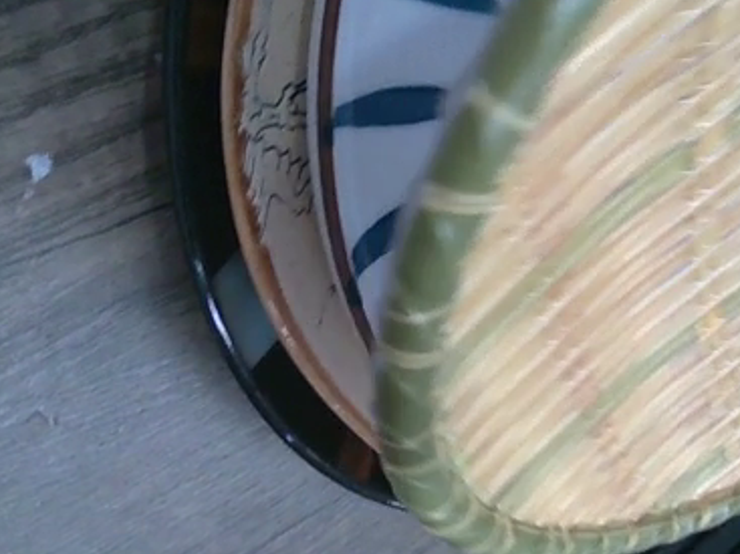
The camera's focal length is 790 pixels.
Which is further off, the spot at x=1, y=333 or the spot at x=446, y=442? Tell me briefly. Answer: I think the spot at x=1, y=333.
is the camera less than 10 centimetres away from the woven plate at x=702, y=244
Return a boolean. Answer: False
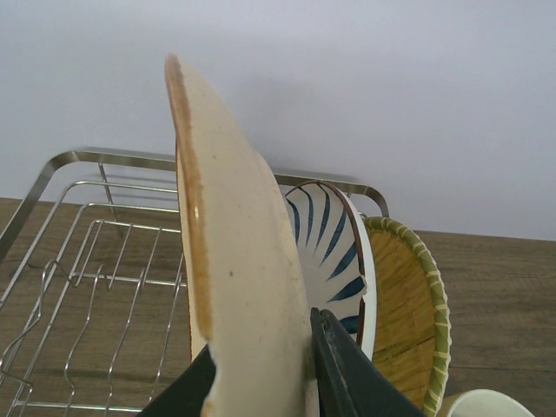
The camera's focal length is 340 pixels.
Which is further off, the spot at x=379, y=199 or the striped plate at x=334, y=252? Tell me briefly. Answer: I think the spot at x=379, y=199.
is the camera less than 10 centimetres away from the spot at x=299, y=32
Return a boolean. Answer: False
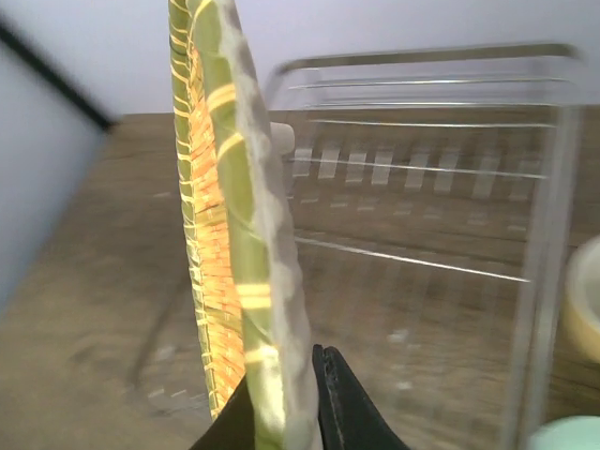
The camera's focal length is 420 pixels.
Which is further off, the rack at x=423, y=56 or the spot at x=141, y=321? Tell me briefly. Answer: I think the spot at x=141, y=321.
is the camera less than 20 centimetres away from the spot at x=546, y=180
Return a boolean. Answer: False
